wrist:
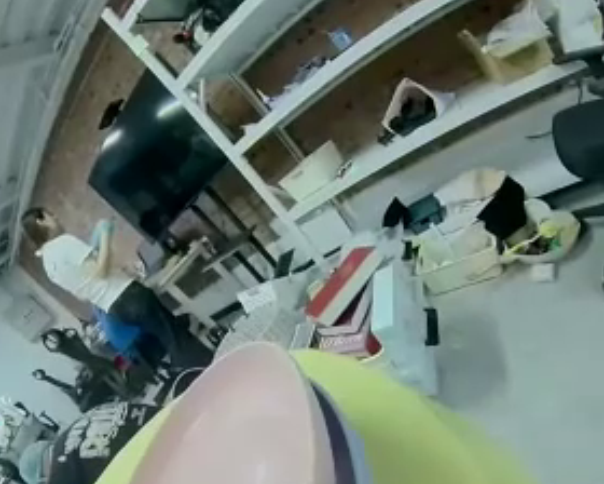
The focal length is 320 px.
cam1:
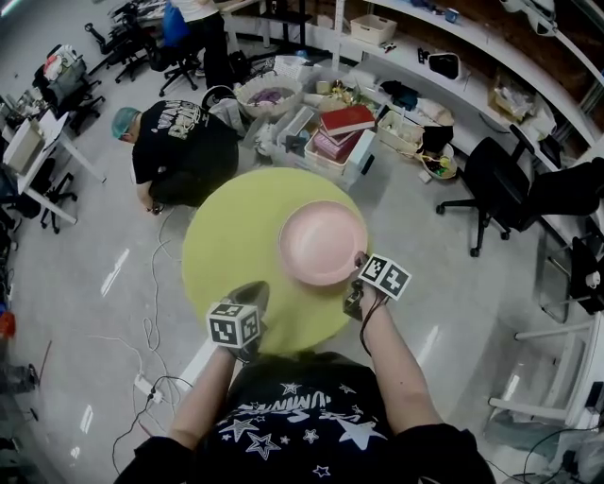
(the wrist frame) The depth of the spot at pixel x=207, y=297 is 3.2 metres.
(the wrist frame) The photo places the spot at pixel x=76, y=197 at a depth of 3.1 metres.
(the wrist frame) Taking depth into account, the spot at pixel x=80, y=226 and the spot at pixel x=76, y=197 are 0.4 metres apart.
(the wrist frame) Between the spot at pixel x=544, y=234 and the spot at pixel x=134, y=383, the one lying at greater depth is the spot at pixel x=134, y=383.
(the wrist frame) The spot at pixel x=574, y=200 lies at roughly 1.2 metres from the camera.
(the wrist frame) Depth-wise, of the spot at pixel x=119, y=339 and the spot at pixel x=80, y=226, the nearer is the spot at pixel x=119, y=339.
